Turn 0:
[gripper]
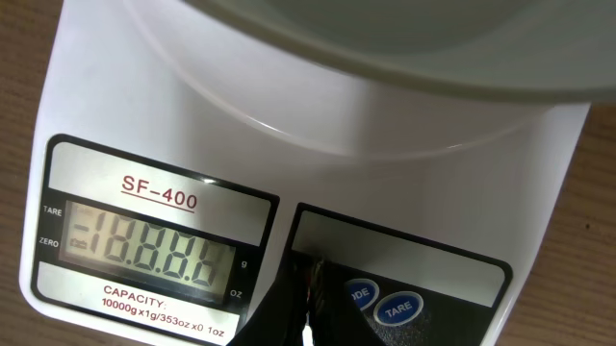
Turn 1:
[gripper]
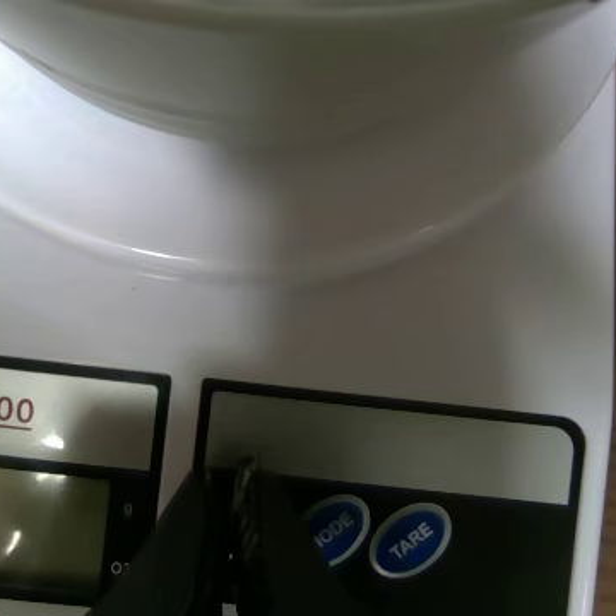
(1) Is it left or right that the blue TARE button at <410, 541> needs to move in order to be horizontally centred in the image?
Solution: left
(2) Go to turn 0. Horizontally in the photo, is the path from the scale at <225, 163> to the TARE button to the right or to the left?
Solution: right
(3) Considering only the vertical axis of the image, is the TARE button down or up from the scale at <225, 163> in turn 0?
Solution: down
